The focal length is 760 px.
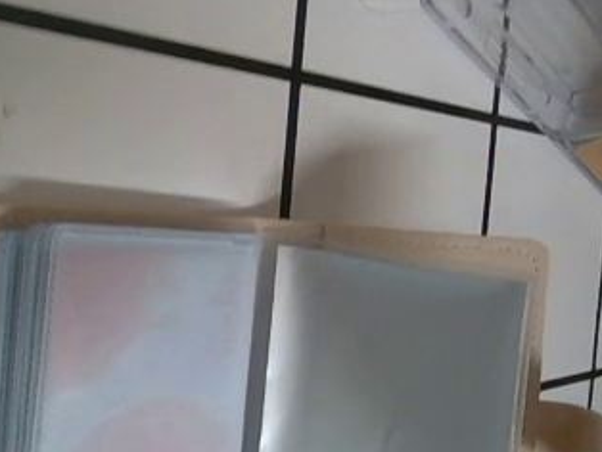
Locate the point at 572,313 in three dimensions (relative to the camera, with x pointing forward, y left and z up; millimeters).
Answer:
(329, -110, -36)

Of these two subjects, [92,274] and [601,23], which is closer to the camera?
[92,274]

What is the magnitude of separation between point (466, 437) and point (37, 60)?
12.6cm

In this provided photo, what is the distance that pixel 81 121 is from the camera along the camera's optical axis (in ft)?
0.507

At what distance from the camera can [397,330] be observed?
189 millimetres

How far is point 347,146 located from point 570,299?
15.5cm

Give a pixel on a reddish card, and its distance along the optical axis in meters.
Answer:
(140, 451), 0.161 meters

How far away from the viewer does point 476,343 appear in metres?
0.179

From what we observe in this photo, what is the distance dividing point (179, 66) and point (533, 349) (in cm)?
10.8

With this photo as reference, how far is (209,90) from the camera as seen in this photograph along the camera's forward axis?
17.9cm

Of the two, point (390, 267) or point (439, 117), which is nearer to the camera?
point (390, 267)

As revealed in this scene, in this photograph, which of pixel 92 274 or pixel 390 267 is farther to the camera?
pixel 390 267

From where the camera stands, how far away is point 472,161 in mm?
265

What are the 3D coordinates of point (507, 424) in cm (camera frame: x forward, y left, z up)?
(17.6, -4.5, -4.4)

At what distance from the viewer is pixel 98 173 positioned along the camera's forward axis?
0.159 metres

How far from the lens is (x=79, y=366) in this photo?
150 millimetres

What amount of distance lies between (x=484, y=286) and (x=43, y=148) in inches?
4.05

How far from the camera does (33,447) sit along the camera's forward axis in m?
0.145
